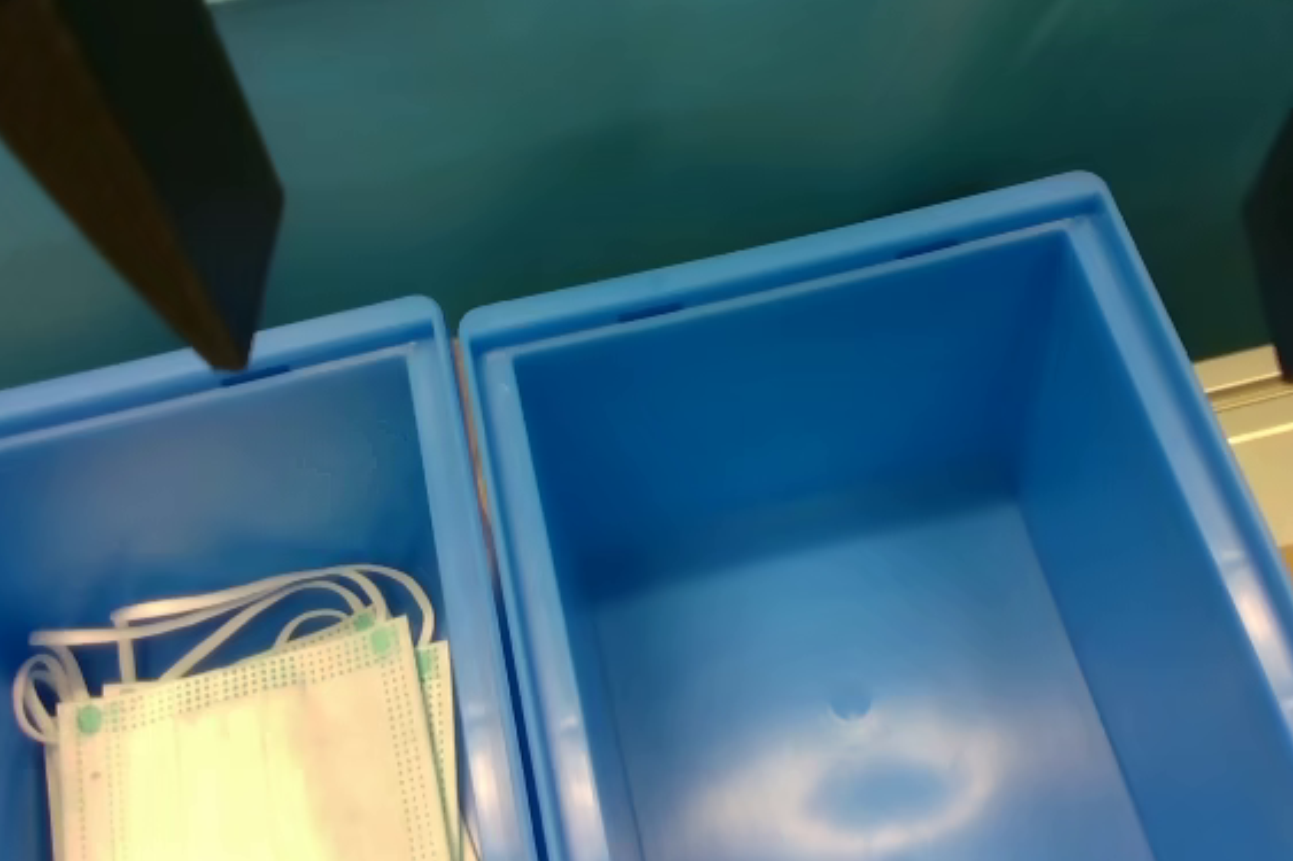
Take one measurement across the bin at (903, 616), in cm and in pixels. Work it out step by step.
Actual size ≈ 15.1 cm
Opposite edges: (515, 664), (1267, 540)
Apparent size = sqrt((1267 - 515)^2 + (664 - 540)^2) = 762 px
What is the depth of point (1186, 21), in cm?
52.1
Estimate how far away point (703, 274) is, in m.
0.316
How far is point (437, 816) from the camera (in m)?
0.371
